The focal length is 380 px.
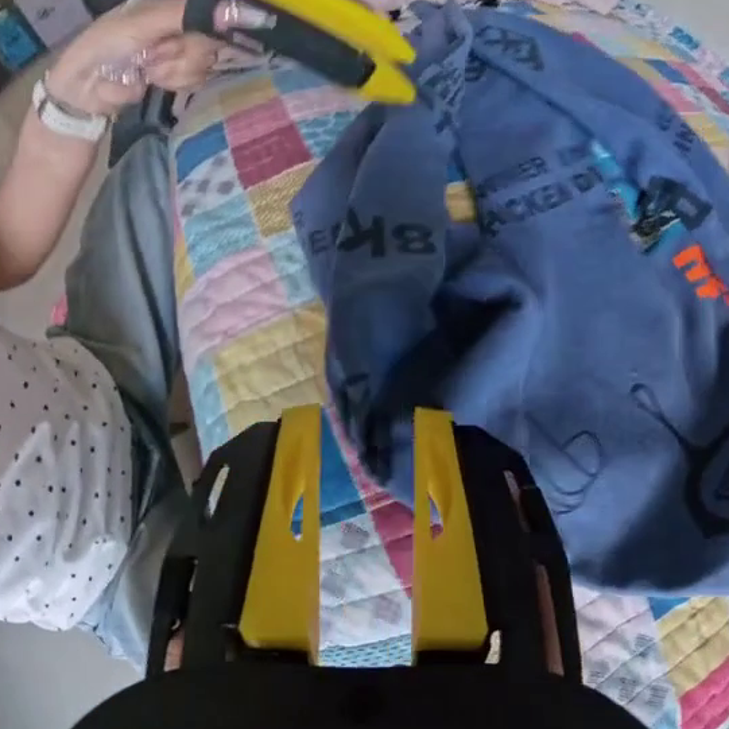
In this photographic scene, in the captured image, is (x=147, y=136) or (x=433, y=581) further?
(x=147, y=136)

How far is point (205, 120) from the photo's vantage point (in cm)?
34.6

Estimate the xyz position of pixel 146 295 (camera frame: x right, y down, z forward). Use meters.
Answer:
(-0.262, -0.089, 0.411)

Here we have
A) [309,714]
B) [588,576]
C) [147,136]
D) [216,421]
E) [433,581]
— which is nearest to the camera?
[309,714]

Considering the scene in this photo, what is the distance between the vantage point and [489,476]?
86 mm

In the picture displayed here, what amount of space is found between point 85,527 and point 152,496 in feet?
0.371

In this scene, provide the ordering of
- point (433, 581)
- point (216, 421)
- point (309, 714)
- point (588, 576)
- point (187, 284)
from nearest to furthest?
1. point (309, 714)
2. point (433, 581)
3. point (588, 576)
4. point (216, 421)
5. point (187, 284)

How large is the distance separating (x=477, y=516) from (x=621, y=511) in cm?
15.6

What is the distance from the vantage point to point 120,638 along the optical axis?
296 mm

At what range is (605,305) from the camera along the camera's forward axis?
207 mm

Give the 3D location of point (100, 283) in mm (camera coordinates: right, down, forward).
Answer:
(-326, -109, 401)

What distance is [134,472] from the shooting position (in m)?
0.373

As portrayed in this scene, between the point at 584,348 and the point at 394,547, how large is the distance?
158 mm

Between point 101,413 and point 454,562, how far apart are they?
1.286 ft

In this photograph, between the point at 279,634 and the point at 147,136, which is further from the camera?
the point at 147,136

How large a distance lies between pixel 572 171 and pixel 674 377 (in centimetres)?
16.2

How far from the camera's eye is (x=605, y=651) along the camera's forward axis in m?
0.149

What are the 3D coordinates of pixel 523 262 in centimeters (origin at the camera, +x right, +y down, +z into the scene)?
(9.9, -6.6, 22.3)

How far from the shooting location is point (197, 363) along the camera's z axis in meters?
0.257

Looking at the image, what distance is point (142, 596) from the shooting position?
31.3cm

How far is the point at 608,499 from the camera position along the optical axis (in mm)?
171

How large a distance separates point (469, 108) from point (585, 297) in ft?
0.611
